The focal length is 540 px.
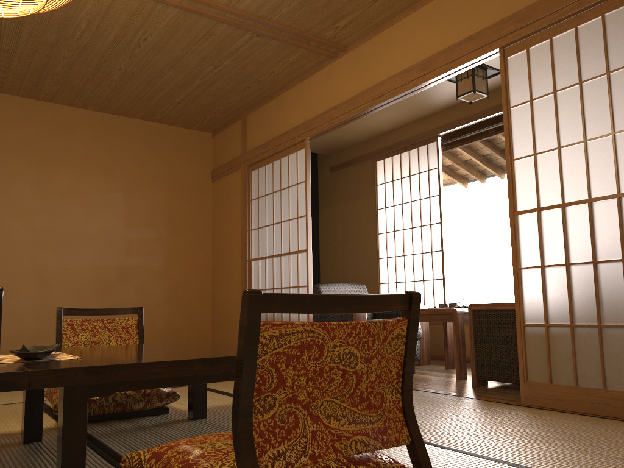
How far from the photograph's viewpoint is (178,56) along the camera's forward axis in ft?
13.9

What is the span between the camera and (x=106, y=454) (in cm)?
195

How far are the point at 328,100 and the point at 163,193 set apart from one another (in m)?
2.25

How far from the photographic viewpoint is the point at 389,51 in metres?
3.76

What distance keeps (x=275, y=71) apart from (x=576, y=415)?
3401 mm

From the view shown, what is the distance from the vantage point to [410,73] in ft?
11.6

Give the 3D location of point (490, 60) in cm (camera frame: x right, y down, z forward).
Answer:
(146, -150, 441)

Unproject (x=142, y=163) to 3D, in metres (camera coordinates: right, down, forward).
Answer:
(-1.74, -0.84, 5.57)

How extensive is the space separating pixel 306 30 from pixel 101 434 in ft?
9.70

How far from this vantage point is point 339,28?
12.7 feet

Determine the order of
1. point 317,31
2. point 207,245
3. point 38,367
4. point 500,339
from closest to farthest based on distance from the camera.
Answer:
point 38,367 < point 500,339 < point 317,31 < point 207,245

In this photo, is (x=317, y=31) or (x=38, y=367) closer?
(x=38, y=367)

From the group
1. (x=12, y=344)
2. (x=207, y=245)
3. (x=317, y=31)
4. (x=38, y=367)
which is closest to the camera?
(x=38, y=367)

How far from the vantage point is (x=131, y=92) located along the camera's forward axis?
4911mm

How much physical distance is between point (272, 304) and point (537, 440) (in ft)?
4.81

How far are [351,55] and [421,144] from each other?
192cm

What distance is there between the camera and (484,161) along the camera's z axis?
6692mm

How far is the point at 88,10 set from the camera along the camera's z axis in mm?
3578

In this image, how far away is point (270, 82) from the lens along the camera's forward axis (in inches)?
187

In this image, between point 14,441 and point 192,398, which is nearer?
point 14,441

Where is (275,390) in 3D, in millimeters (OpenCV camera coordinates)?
(-74, 297, 1098)

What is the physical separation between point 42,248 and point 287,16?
3.06 metres

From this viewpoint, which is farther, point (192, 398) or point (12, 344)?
point (12, 344)
